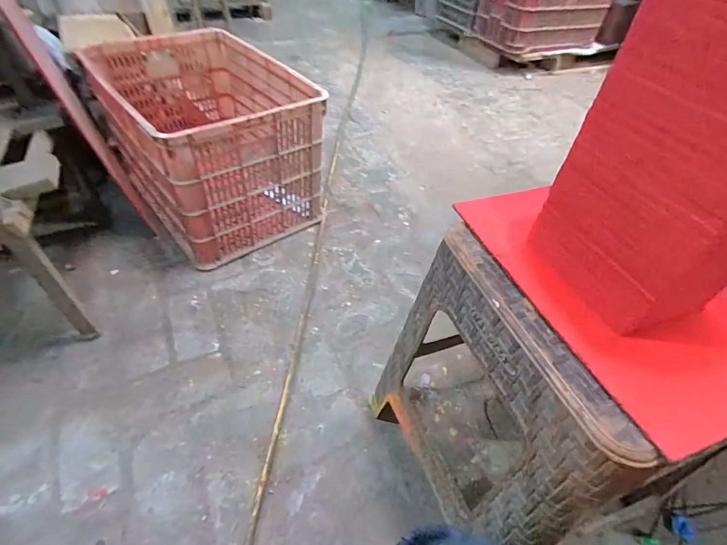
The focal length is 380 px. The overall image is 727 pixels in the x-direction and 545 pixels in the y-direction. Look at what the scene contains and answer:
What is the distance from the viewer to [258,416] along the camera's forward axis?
756 mm

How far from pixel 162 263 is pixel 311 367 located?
1.866 feet

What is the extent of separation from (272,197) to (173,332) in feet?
1.407

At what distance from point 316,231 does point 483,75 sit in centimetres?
174.4

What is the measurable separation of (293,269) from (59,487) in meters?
0.632

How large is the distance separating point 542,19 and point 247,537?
103.31 inches

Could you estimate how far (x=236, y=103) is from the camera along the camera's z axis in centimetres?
139.2

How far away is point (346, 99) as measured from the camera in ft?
6.295

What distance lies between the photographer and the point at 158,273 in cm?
105.2

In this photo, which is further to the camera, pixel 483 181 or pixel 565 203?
pixel 483 181

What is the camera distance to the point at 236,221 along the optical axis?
3.338 ft

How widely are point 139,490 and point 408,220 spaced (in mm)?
955

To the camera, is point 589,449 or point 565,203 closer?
point 589,449

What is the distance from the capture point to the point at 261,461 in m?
0.706

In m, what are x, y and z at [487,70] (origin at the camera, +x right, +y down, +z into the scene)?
(0.750, -1.220, 2.319)

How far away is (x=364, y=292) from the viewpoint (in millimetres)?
997

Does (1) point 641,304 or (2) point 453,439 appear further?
(2) point 453,439

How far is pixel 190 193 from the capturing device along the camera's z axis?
0.868 m

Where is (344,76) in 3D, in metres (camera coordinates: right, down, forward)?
(-0.108, -1.087, 2.126)

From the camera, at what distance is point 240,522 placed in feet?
2.094

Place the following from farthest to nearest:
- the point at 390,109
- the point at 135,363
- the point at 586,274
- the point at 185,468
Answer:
the point at 390,109 → the point at 135,363 → the point at 185,468 → the point at 586,274

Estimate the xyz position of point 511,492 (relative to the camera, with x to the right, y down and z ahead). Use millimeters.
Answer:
(151, 225, 394)

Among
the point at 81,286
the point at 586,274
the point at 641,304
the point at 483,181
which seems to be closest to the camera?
the point at 641,304
